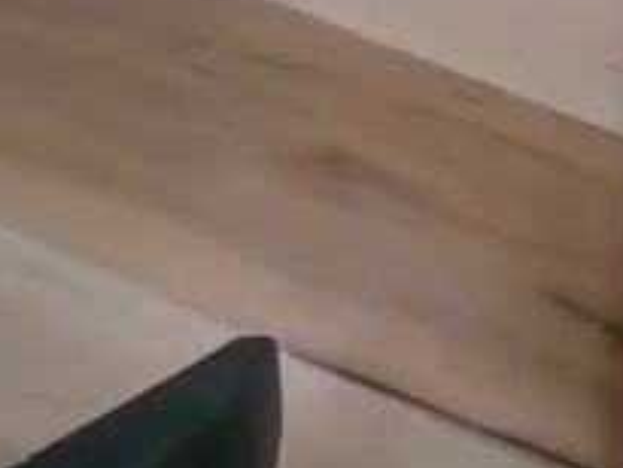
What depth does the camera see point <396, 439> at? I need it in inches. 5.2 inches
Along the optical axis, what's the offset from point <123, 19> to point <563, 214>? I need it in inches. -0.8 inches
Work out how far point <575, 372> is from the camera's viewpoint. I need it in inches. 5.0 inches
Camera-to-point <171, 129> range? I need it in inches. 5.8 inches
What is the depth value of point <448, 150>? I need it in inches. 5.3 inches
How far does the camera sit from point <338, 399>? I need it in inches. 5.3 inches
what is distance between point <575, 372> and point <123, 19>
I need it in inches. 3.3 inches
